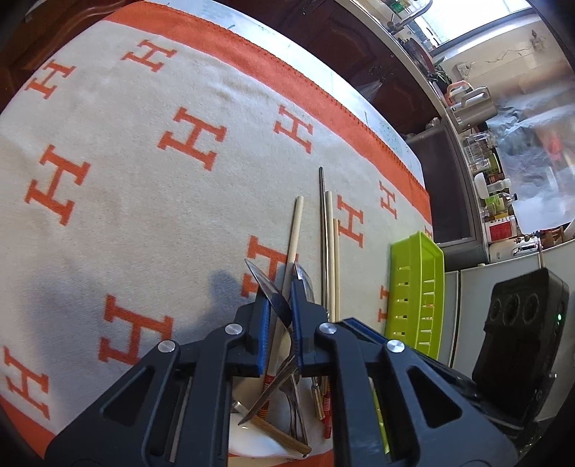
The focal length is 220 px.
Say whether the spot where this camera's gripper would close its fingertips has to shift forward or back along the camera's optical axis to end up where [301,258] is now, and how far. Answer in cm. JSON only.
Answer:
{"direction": "forward", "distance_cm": 5.3}

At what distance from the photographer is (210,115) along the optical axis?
163 millimetres

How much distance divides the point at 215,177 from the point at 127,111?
9.3cm

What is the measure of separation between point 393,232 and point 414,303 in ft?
0.360

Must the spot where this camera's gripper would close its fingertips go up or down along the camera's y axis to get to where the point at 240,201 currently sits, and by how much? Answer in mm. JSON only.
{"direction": "up", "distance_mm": 53}

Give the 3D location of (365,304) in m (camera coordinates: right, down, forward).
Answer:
(0.092, 0.086, 0.218)

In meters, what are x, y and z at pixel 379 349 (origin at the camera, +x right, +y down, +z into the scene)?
(0.038, 0.048, 0.069)

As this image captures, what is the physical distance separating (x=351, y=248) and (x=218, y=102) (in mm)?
193

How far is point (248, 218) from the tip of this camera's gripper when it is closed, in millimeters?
57

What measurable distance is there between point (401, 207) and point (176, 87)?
0.342m

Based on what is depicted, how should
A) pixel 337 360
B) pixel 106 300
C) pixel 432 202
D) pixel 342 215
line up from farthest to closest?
pixel 432 202
pixel 342 215
pixel 106 300
pixel 337 360

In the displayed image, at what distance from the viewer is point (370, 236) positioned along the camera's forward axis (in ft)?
0.813

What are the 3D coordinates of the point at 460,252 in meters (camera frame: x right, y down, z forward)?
(0.620, 0.096, 0.579)

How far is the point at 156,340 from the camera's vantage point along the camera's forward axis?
0.107m

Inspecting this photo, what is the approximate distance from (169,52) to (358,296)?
1.056ft

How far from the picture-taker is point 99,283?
9.5 cm

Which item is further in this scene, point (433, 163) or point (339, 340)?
point (433, 163)

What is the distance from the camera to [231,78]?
0.606 feet

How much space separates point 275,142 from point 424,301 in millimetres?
322

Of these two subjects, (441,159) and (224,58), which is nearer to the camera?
(224,58)

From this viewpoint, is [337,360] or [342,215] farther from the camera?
[342,215]

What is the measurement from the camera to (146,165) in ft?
0.416

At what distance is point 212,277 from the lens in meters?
0.139

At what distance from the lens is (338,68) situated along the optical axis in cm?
70.7

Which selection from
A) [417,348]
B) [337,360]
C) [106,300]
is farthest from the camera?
[417,348]

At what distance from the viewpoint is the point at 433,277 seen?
0.290m

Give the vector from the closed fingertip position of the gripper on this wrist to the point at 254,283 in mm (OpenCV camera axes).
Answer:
(-19, 7, 24)
